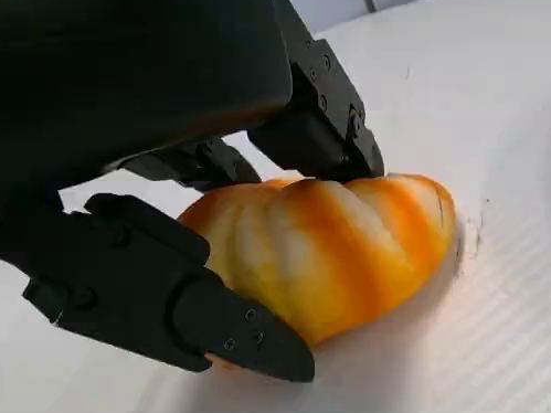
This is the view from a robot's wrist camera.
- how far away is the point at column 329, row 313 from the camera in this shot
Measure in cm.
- 12.0 centimeters
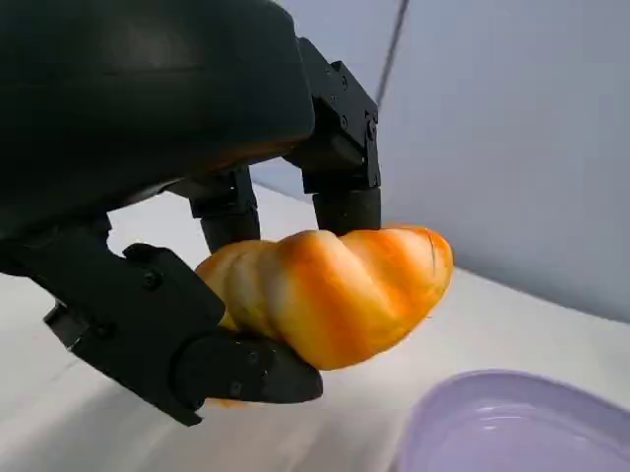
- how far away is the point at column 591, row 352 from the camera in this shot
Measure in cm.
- 31.9 centimeters
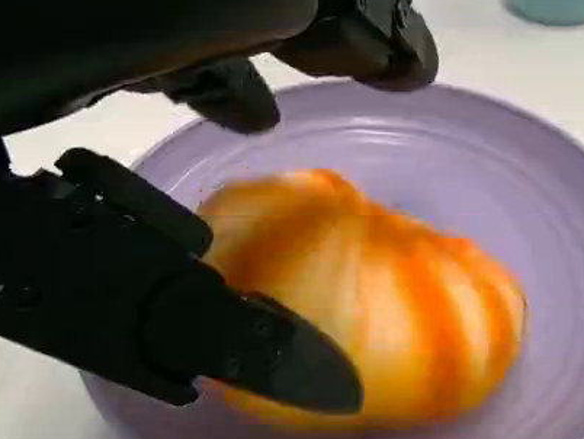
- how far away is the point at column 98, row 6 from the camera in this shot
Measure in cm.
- 6.0 centimeters
